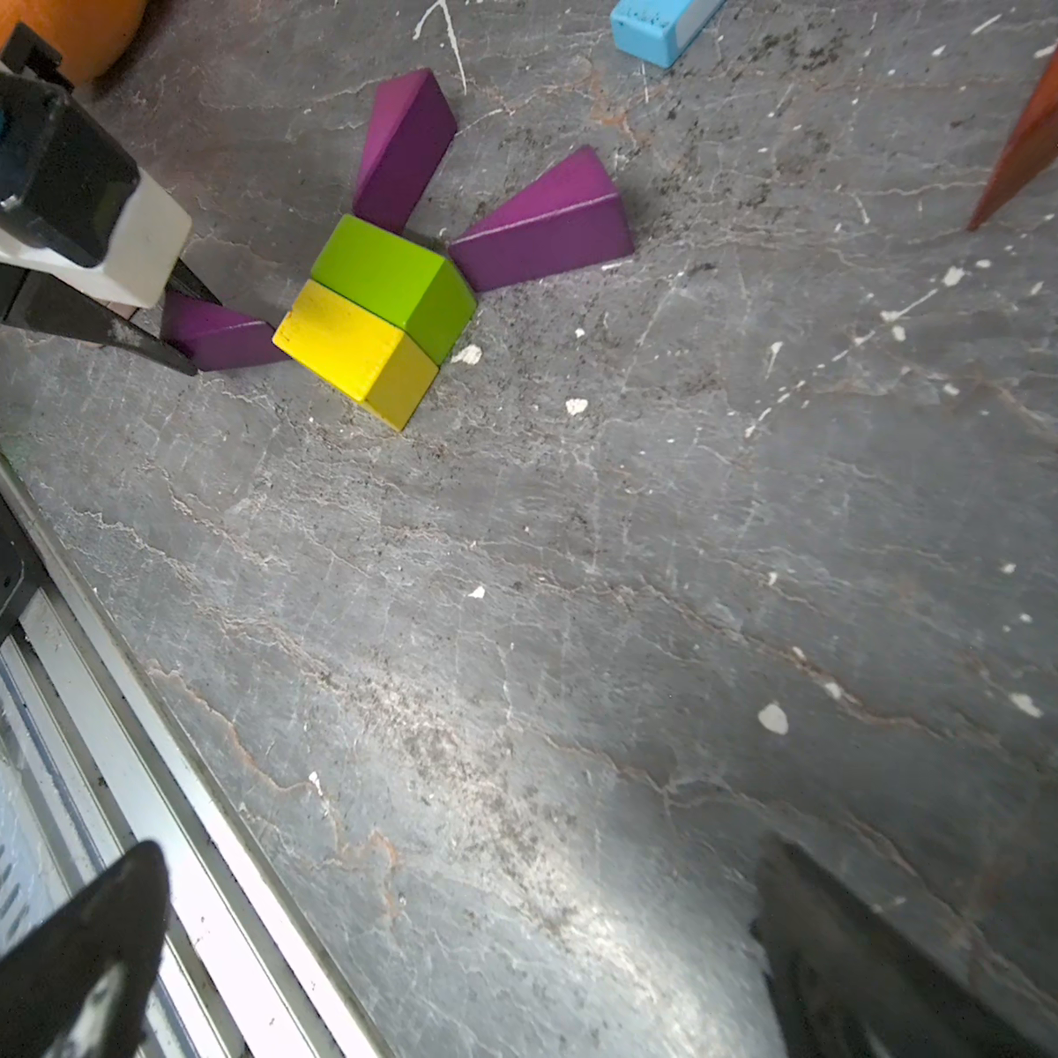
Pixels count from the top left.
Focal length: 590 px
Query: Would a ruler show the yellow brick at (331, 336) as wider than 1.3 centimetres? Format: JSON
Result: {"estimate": true}
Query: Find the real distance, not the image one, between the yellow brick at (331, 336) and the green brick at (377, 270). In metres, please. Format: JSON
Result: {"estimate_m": 0.030}
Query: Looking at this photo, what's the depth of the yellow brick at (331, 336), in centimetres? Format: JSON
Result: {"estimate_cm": 23.2}
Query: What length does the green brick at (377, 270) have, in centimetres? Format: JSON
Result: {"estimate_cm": 6.5}
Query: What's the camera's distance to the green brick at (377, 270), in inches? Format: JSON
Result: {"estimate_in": 9.1}
